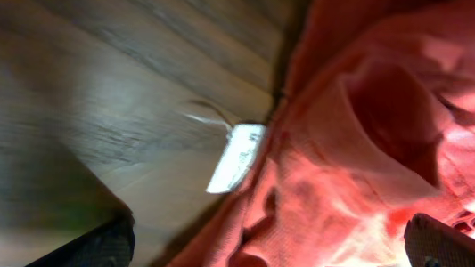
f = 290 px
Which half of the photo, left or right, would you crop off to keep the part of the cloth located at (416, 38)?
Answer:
Left.
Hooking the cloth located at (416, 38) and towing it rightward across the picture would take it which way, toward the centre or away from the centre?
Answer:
Away from the centre.
